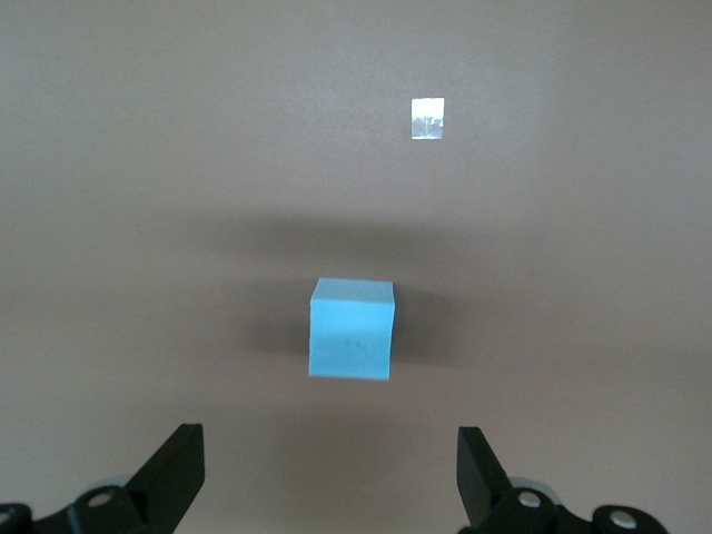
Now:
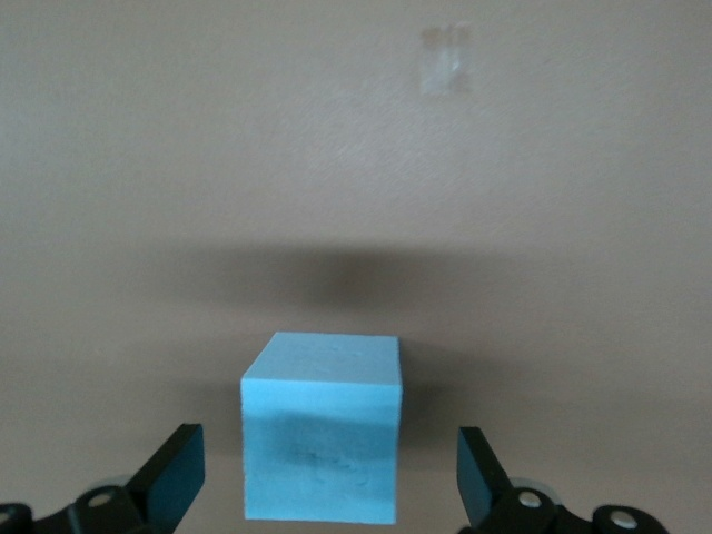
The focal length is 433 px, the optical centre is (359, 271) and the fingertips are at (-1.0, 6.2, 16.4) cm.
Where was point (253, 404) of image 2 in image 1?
[316, 312]
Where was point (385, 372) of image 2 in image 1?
[386, 298]
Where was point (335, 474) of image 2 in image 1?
[358, 351]
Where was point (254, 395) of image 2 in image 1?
[317, 307]
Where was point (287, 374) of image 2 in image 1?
[332, 293]
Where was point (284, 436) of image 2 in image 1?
[331, 330]
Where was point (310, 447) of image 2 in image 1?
[346, 336]
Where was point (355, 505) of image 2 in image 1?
[368, 368]
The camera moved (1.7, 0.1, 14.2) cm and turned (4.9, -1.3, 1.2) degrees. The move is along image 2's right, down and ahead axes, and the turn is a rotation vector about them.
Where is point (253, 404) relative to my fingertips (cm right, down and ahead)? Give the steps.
In image 1: (316, 312)
Lens distortion: small
Corrected for the turn = (316, 312) rotated by (-4.9, 1.3, -1.2) degrees = (327, 350)
Parallax in x = 327 - 253 = 74 px
Pixels from centre = 327 - 359 = -32 px
Depth = (focal length * move right - pixels from centre * move ahead) / parallax = (433 * 1.7 - (-32) * 14.2) / 74 = (736.1 - (-454.4)) / 74 = 1190.5 / 74 = 16.1 cm
Right of the camera = (x - centre x) * depth / focal length = (253 - 359) * 16.1 / 433 = -3.9 cm
Down from the camera = (y - centre y) * depth / focal length = (404 - 271) * 16.1 / 433 = 4.9 cm
From the fingertips = (right, down, depth) - fingertips = (-3.9, 4.9, 16.1) - (-1.0, 6.2, 16.4) = (-2.9, -1.3, -0.3) cm
Is that point where the fingertips would close? maybe
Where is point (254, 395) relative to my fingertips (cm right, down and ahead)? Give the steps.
In image 1: (317, 307)
Lens distortion: small
Corrected for the turn = (317, 307) rotated by (-4.9, 1.3, -1.2) degrees = (328, 345)
Parallax in x = 328 - 254 = 74 px
Pixels from centre = 328 - 359 = -31 px
Depth = (focal length * move right - pixels from centre * move ahead) / parallax = (433 * 1.7 - (-31) * 14.2) / 74 = (736.1 - (-440.2)) / 74 = 1176.3 / 74 = 15.9 cm
Right of the camera = (x - centre x) * depth / focal length = (254 - 359) * 15.9 / 433 = -3.9 cm
Down from the camera = (y - centre y) * depth / focal length = (395 - 271) * 15.9 / 433 = 4.6 cm
From the fingertips = (right, down, depth) - fingertips = (-3.9, 4.6, 15.9) - (-1.0, 6.2, 16.4) = (-2.9, -1.6, -0.5) cm
Is that point where the fingertips would close? maybe
